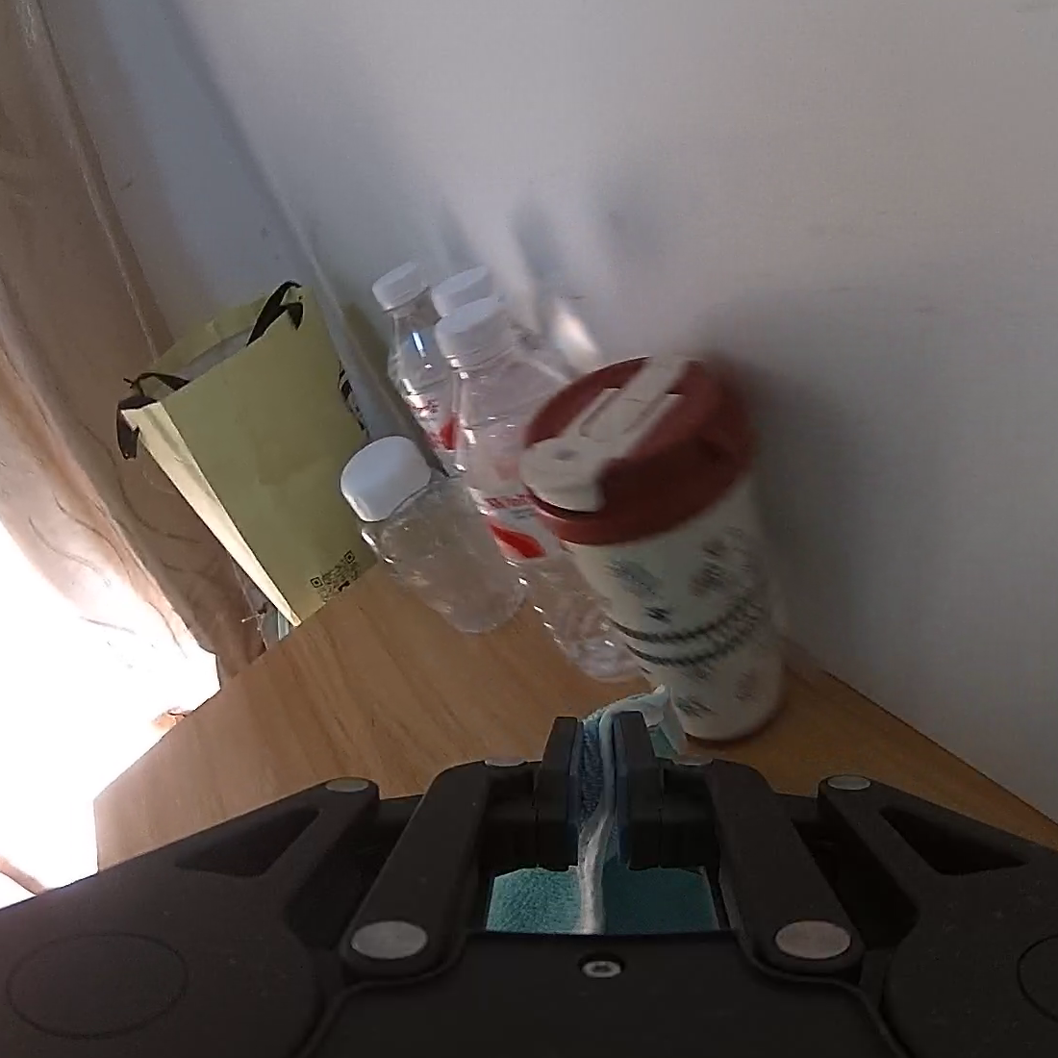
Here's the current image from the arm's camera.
If the QR code is dragged toward the white bottle at (506, 381), which side of the QR code trails, right or left?
Answer: left
In the OpenGL convention, where the camera looks down the negative z axis, which object has the more negative z value, the white lid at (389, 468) or the white bottle at (506, 381)?
Answer: the white lid
To put the QR code at the image centre by sliding the object itself, should it move right or left?
Answer: right
Suppose you list the objects from nearest to farthest relative to the camera. Is the white bottle at (506, 381) listed later than the QR code?
Answer: no
If the photo is revealed on screen with a downward wipe, which of the QR code or the white bottle at (506, 381) shows up first?
Answer: the white bottle
